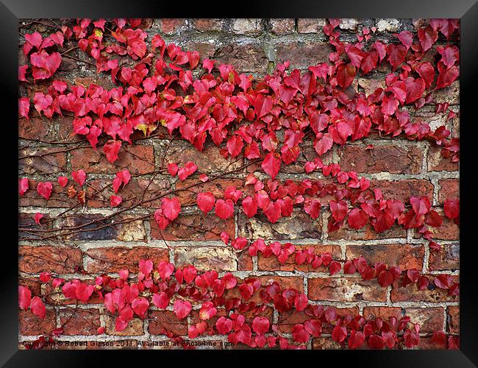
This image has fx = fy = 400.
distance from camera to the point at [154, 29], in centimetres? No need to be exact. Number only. 107
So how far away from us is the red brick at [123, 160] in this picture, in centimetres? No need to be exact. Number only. 109
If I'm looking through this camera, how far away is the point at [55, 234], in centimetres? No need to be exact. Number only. 110
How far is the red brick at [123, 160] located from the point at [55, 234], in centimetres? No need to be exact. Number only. 28
